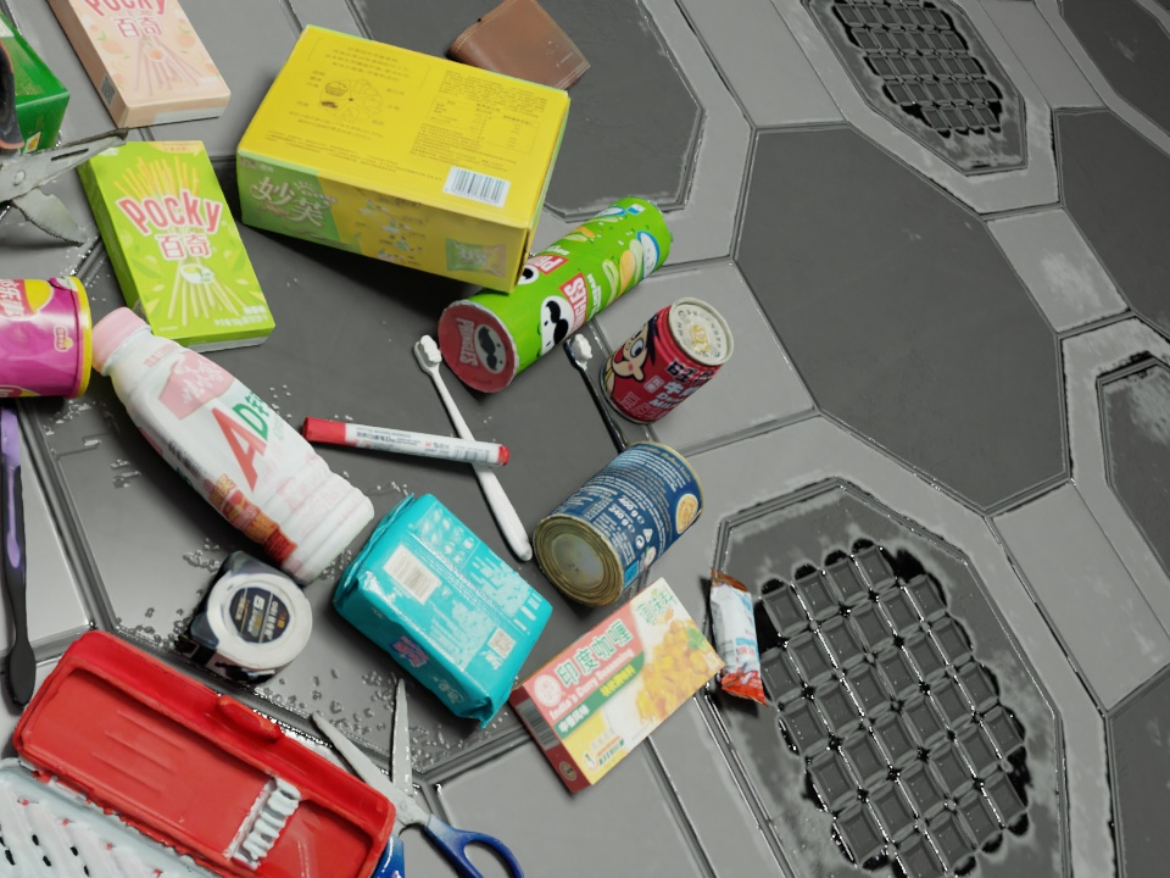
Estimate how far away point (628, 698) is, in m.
0.747
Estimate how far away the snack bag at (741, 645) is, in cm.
83.0
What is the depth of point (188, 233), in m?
0.736
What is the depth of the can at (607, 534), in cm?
79.1
